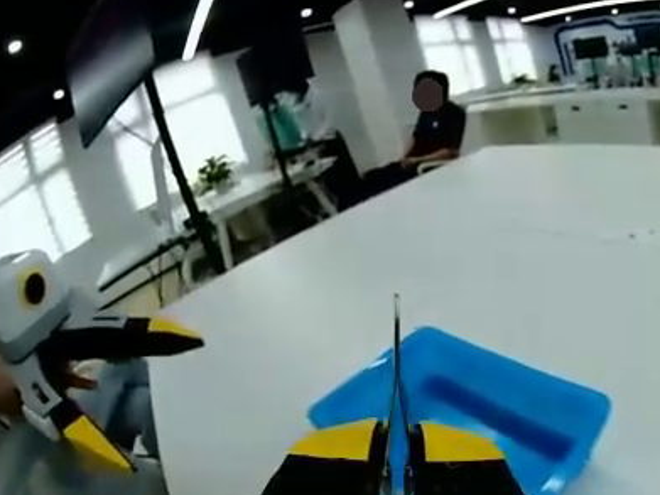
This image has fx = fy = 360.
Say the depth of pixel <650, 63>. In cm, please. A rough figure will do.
Estimated at 268 cm.

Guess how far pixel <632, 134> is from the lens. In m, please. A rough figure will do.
Roughly 1.61 m.

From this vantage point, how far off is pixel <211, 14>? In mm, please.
Looks like 3079 mm.

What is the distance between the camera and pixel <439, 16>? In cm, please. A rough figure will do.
Maybe 439 cm.

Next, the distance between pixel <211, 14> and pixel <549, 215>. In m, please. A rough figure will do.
About 3.92 m.

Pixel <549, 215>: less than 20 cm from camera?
No

